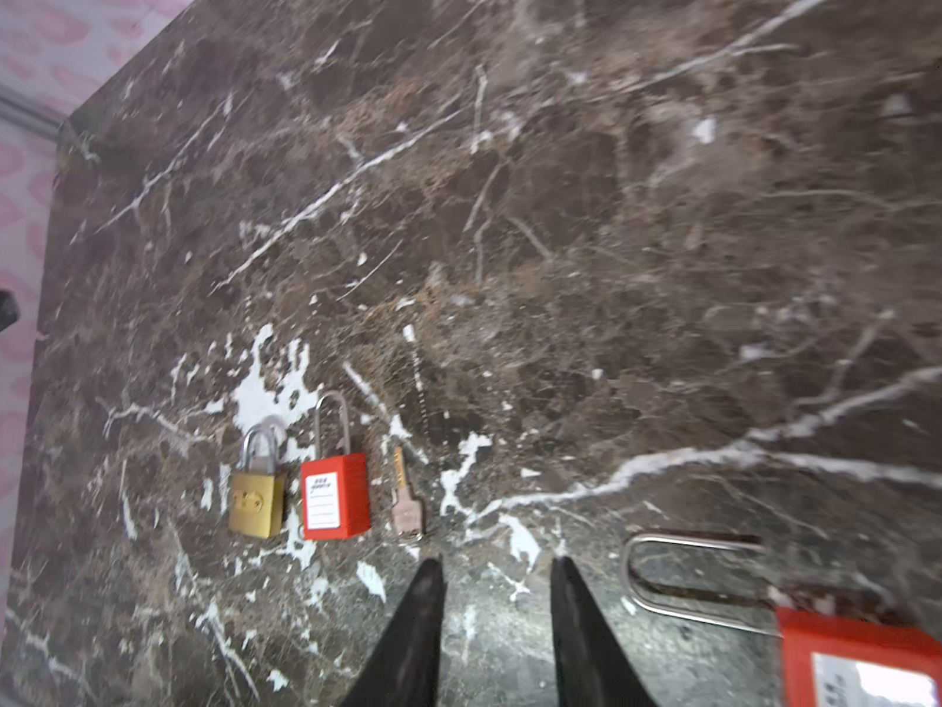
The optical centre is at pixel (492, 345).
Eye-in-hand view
<question>Assuming camera axes x forward, y left, z up, what's the position vector of the key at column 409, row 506 with respect to the gripper fingertips, in inches?</question>
<answer>(5.6, 2.0, -1.3)</answer>
<question>State the position of the padlock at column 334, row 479 relative to the fingertips of the gripper as x, y, z values in inches, with the camera axes being x forward, y left, z up.</question>
<answer>(5.8, 3.8, -0.8)</answer>
